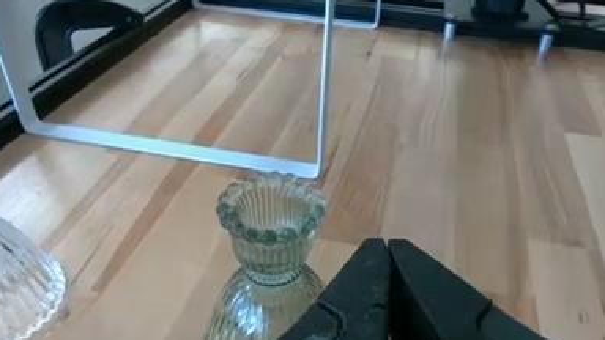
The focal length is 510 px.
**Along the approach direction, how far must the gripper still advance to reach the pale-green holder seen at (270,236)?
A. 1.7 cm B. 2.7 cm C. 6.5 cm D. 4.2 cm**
C.

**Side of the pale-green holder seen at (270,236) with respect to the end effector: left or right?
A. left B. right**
A.

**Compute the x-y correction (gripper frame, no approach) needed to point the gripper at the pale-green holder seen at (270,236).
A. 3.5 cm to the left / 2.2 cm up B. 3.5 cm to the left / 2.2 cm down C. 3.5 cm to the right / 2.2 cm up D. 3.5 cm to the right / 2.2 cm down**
B.

